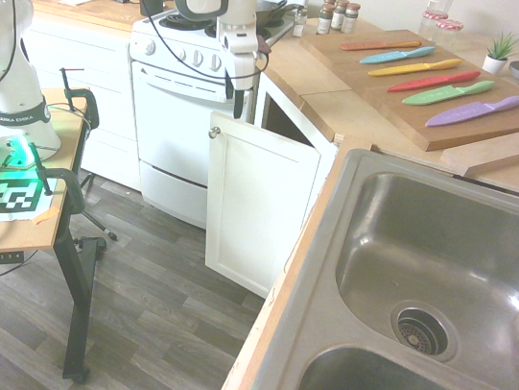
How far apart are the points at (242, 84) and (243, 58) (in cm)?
5.5
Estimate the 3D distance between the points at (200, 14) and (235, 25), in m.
0.080
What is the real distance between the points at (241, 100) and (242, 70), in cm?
10.4
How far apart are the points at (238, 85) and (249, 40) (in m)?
0.094
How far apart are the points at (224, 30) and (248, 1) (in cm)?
7.8
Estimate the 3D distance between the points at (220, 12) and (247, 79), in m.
0.147
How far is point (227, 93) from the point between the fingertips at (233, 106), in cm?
4.3
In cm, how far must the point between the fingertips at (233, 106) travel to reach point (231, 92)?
4.3
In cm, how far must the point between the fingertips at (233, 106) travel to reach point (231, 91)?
4.5
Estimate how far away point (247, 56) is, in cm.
79.5
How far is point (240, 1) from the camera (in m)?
0.767
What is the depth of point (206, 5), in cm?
75.6
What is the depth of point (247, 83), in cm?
81.7
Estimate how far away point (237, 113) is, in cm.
92.2
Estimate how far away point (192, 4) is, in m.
0.756
